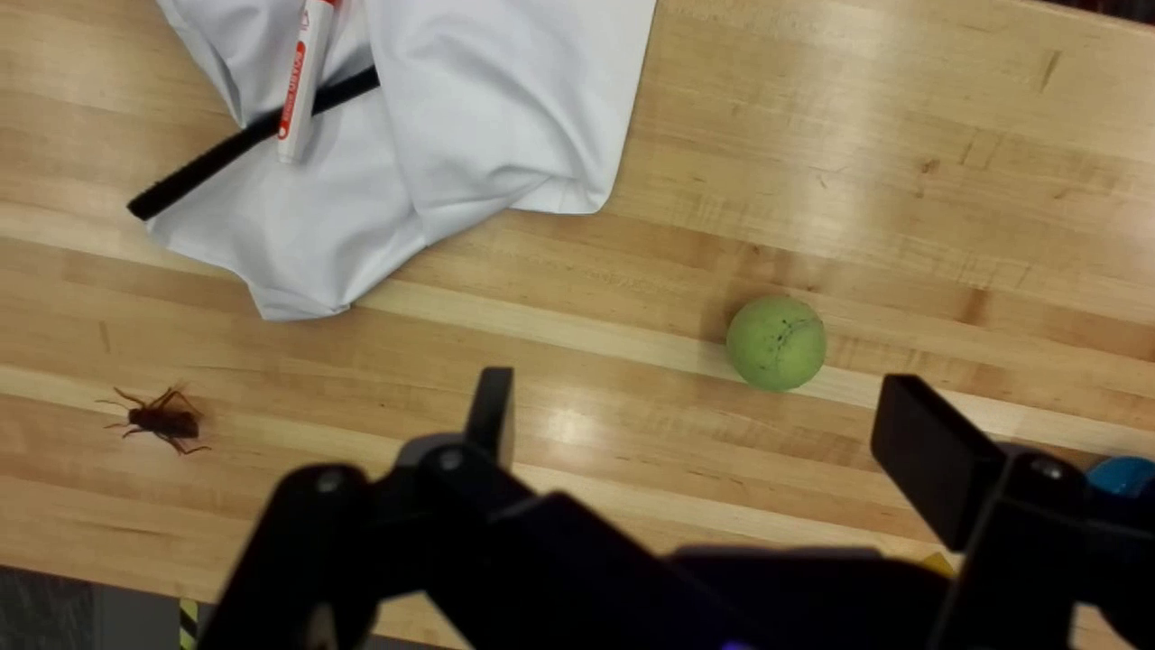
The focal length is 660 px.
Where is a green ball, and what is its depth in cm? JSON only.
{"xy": [777, 343], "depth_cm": 42.6}
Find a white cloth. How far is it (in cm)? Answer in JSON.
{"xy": [505, 108], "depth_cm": 40.8}
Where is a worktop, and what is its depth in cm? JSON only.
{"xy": [903, 226], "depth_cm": 45.6}
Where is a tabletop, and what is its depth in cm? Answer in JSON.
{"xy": [903, 181], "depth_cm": 44.6}
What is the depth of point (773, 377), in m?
0.438
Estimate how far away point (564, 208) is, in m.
0.438
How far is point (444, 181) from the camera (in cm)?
42.0
